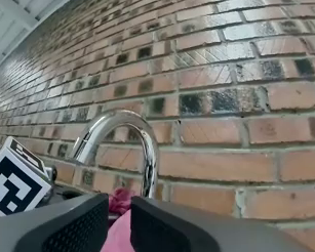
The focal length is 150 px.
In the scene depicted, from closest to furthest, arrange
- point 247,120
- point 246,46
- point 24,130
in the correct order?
1. point 247,120
2. point 246,46
3. point 24,130

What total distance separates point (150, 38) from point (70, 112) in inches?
13.94

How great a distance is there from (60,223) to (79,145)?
0.280ft

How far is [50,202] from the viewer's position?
0.474 ft

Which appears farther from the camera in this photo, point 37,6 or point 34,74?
point 37,6

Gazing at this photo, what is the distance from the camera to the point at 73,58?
58.0 cm

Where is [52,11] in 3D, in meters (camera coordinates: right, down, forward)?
(-1.102, -1.300, 1.213)

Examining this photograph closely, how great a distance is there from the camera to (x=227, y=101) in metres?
0.302

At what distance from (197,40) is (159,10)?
0.226 meters

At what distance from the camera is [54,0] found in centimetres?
135.8

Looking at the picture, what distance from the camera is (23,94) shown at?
2.252 ft

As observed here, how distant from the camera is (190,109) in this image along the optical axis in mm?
324

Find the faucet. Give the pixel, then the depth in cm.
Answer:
(151,158), 22.6 cm

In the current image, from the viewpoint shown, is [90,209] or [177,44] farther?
[177,44]

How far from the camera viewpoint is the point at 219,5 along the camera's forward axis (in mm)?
386

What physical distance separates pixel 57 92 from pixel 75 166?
13.76 inches

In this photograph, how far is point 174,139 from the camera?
1.032 feet

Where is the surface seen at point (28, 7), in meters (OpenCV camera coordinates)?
(-1.710, -1.693, 1.330)
